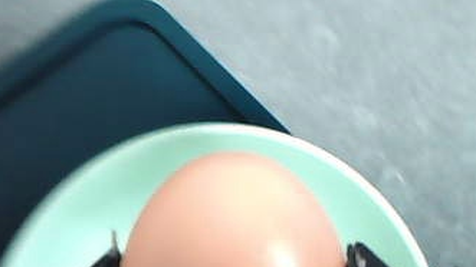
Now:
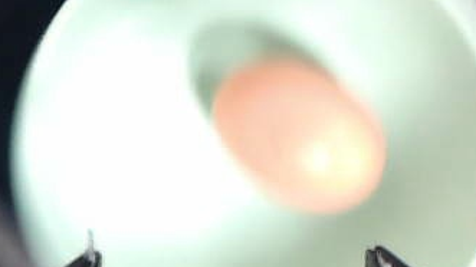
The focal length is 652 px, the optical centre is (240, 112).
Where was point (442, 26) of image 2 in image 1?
[371, 211]
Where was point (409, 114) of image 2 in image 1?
out of view
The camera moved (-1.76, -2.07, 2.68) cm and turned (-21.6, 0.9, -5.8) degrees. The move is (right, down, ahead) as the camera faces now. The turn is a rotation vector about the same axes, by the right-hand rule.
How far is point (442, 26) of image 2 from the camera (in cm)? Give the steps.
Same point in image 1: (371, 211)
Lens distortion: small
Corrected for the turn = (371, 211) rotated by (21.6, -0.9, 5.8) degrees = (364, -25)
Shift in x = 364 - 442 = -78 px
Pixels from centre = 364 - 240 = 124 px
Depth = (focal length × move right - pixels from centre × move ahead) / shift = (652 × (-1.76) - 124 × 2.68) / (-78) = (-1147.52 - 332.32) / (-78) = -1479.84 / (-78) = 19.0 cm
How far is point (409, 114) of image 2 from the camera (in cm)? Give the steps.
Same point in image 1: out of view, so can't triangulate
Depth by eye ≈ 21.3 cm
